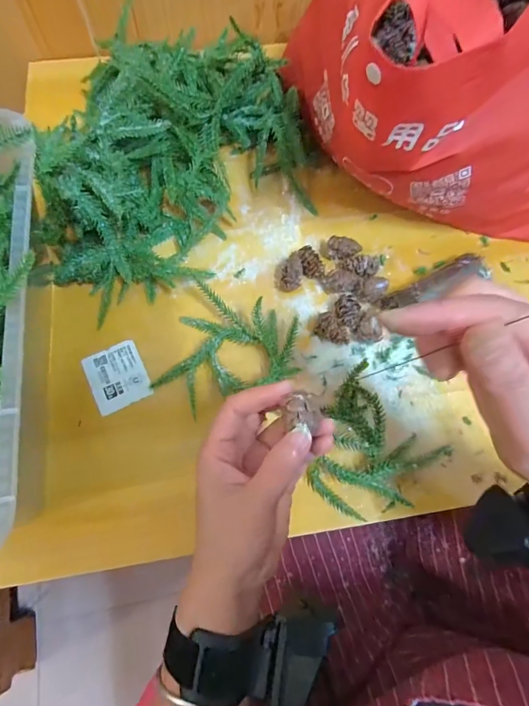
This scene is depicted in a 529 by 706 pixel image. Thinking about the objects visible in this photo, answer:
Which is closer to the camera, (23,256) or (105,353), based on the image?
(23,256)

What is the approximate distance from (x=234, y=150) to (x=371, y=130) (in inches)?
9.08

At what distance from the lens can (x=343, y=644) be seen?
324 mm

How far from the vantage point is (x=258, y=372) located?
1.193ft

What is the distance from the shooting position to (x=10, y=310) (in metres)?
0.23

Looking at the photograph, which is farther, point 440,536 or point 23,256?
point 440,536

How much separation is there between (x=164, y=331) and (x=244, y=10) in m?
0.45

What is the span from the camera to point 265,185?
44.7cm

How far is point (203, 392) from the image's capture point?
1.192 feet

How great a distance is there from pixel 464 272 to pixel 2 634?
814mm

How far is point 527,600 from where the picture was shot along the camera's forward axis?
33.6cm

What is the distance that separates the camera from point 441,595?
13.98 inches

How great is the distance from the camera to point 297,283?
0.38 meters

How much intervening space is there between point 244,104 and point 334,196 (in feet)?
0.45

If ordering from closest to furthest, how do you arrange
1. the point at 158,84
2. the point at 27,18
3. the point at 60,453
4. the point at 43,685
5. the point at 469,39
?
the point at 469,39
the point at 60,453
the point at 158,84
the point at 27,18
the point at 43,685

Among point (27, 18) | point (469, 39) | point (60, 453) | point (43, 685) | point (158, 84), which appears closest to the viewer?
point (469, 39)

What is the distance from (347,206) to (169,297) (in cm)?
22.1

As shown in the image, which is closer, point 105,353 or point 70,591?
point 105,353

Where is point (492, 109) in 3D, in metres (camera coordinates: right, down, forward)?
(0.172, -0.184, 0.303)

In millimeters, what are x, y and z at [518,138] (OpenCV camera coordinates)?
(212, -180, 336)

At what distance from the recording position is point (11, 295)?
9.03 inches

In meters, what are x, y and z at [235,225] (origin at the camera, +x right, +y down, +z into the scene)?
(-0.031, -0.136, 0.425)

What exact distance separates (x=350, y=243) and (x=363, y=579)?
31.1 cm
